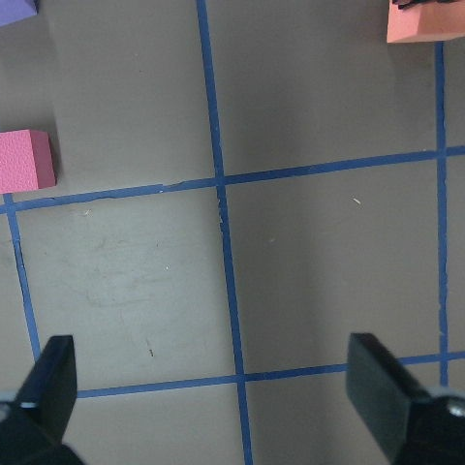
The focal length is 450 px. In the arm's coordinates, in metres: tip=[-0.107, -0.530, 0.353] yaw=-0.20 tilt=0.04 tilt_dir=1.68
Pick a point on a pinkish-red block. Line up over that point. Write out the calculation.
Pinkish-red block: at (12, 162)
Going straight down, the gripper lands at: (200, 213)
Error right in the picture ≈ -0.185 m
Error up in the picture ≈ 0.061 m
Picture right, in the arm's axes = (cos(yaw), sin(yaw)) = (cos(-0.20), sin(-0.20)) = (0.980, -0.199)
Picture up, in the arm's axes = (-sin(yaw), cos(yaw)) = (0.199, 0.980)
Move = error right × picture right + error up × picture up = -0.185 × (0.980, -0.199) + 0.061 × (0.199, 0.980) = (-0.169, 0.097) m
Target = tip + move = (-0.107, -0.530) + (-0.169, 0.097) = (-0.276, -0.433) m
Length of the move = √((-0.169)² + 0.097²) = 0.195 m
Lined up before the move (within 0.02 m)? 0.195 ≥ 0.02, so no
